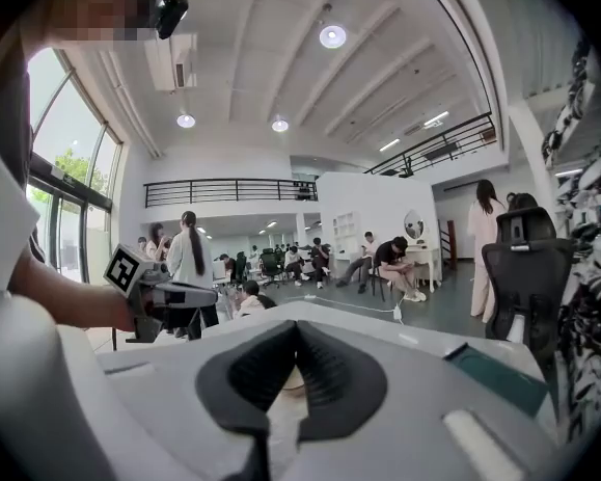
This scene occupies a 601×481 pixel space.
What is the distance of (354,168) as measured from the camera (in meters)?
7.786

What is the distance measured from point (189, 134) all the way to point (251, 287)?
6299mm

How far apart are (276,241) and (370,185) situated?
503.0cm

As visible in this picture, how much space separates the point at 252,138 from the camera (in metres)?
5.391

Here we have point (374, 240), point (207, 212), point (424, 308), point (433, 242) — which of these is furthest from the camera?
point (207, 212)

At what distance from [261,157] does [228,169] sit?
1.337 m

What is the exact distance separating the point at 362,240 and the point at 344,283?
1.338m

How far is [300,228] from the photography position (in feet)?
19.414

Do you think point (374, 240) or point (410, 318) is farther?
point (374, 240)

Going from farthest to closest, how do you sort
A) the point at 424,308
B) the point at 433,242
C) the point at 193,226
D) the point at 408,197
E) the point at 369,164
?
the point at 369,164, the point at 408,197, the point at 433,242, the point at 424,308, the point at 193,226

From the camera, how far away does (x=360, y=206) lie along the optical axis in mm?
4263

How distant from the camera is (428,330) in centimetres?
45.0

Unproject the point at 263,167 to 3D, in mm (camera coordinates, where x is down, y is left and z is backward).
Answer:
(-2748, 1396, -5511)

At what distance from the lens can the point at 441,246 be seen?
2.740 meters

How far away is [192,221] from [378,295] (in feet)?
10.985

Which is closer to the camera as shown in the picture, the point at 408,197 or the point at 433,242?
the point at 433,242

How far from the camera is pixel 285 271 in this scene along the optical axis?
481.5 cm

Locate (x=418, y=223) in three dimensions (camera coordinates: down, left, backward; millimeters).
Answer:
(-361, -2525, -2896)

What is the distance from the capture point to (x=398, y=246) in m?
2.286

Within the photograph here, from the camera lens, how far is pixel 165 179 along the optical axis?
4.051 metres

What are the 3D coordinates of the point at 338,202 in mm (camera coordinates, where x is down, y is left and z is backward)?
(-1270, -1269, -5030)

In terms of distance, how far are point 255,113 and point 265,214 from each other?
4.075m

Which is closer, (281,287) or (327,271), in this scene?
(327,271)
